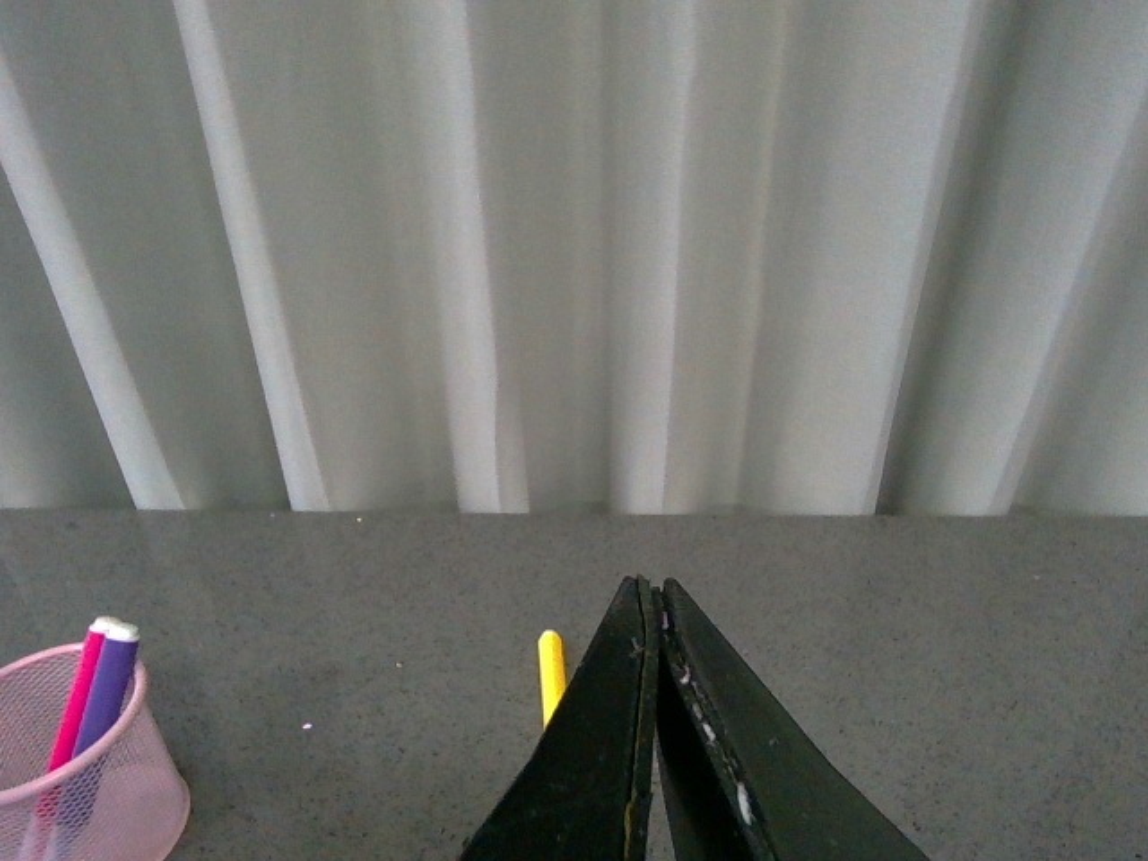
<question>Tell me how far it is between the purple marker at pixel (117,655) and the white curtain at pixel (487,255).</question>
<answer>about 13.2 inches</answer>
